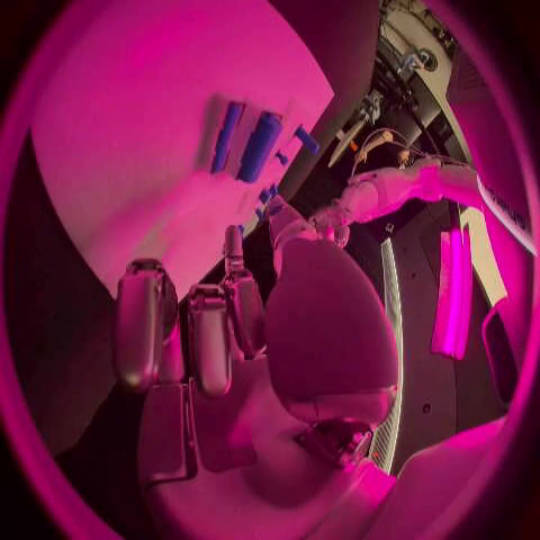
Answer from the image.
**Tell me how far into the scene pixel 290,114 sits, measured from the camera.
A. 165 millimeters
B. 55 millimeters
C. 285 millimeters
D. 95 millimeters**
A

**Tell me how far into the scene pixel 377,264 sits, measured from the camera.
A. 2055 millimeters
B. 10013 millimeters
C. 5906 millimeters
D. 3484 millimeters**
A

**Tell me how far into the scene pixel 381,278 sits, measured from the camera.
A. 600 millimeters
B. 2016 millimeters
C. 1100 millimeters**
B

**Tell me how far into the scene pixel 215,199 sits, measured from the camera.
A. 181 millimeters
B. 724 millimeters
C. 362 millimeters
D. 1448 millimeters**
A

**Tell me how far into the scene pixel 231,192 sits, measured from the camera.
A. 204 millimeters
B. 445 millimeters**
A

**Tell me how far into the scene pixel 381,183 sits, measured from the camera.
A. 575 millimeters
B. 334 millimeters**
B

